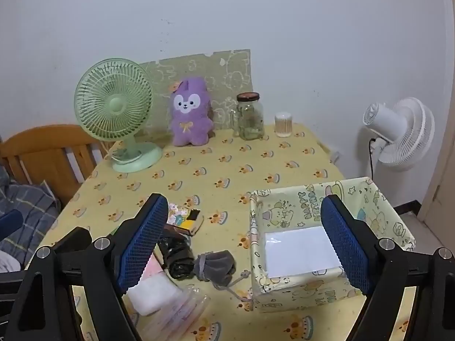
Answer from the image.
1. Give me the depth of the purple plush toy near 191,124.
Maybe 69.7 cm.
2. For a two-finger grasp, how wide is the purple plush toy near 191,124?
About 11.9 cm, judging by the image.
3. What's the length of the vector from the white fan near 404,129 to the purple plush toy near 191,124?
Just about 73.3 cm.
